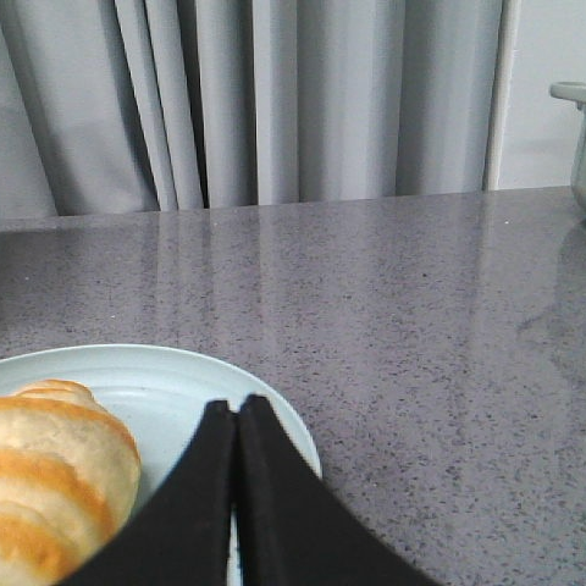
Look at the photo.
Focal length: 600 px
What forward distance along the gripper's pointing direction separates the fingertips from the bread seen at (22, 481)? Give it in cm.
approx. 6.9 cm
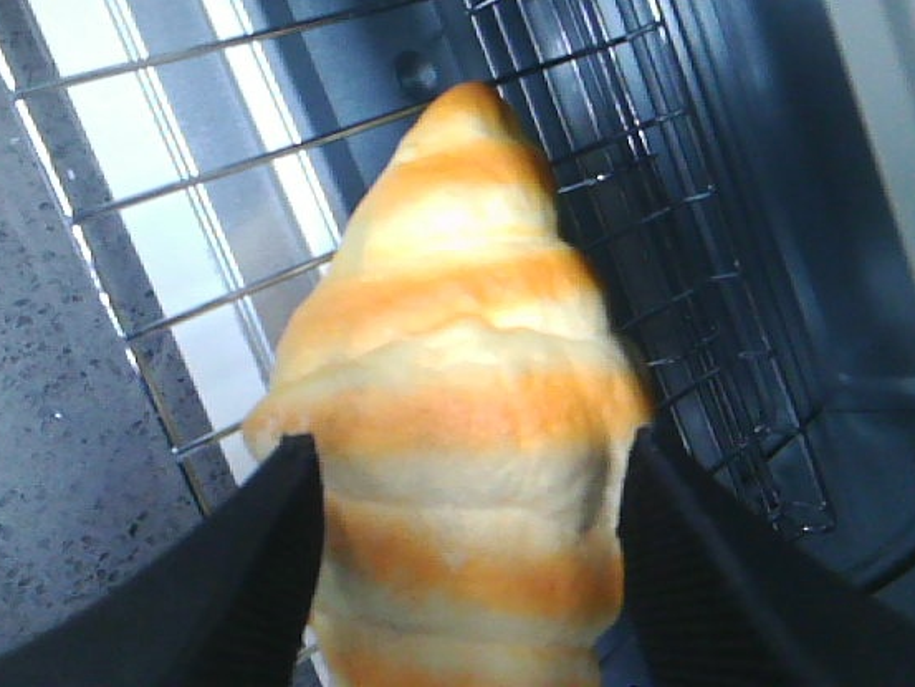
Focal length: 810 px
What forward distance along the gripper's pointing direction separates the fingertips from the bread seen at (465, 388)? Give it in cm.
approx. 1.4 cm
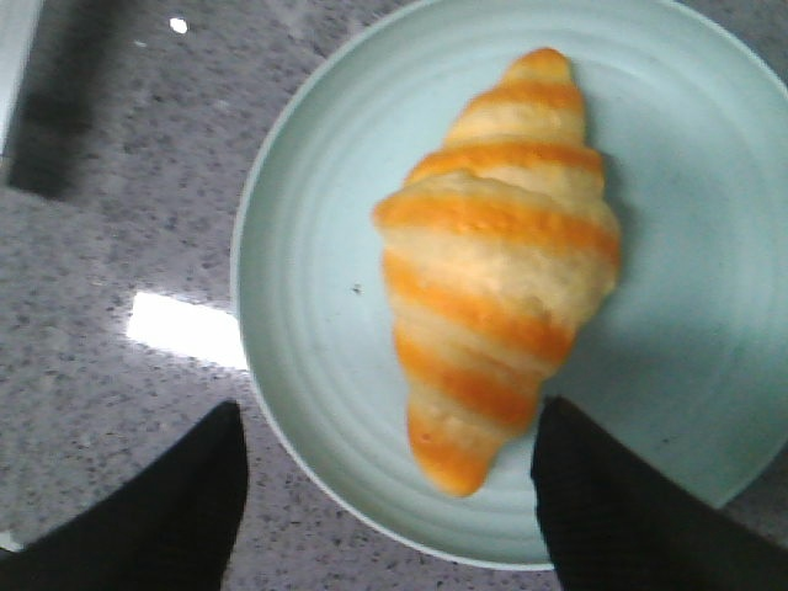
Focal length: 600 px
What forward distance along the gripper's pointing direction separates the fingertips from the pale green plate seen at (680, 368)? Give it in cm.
approx. 8.9 cm
